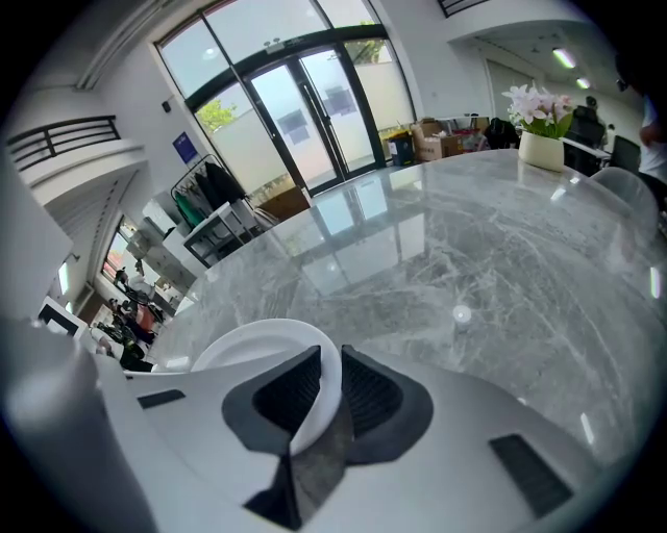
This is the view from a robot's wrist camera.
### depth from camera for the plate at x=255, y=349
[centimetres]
12.0 centimetres from the camera.

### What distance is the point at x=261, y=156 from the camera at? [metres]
2.129 metres, roughly.

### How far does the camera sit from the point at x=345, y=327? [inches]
About 5.1 inches.

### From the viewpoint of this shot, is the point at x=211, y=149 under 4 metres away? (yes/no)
yes

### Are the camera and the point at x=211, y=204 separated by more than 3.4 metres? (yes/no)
no

